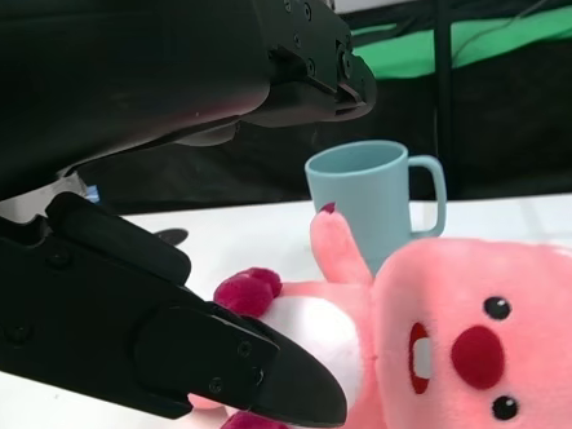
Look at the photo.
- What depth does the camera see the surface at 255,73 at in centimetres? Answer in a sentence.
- The camera is 8.6 cm from the surface at 255,73.
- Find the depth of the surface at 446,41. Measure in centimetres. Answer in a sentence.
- It's 79.7 cm away.
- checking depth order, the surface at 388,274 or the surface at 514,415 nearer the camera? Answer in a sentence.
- The closer one is the surface at 514,415.
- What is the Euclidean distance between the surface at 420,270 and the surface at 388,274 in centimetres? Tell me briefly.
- Just about 1.5 cm.
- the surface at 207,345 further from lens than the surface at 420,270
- No
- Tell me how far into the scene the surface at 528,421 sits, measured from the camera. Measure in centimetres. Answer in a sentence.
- I'd estimate 18.7 cm.
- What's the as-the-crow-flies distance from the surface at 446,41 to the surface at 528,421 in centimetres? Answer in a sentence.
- I'd say 71.6 cm.
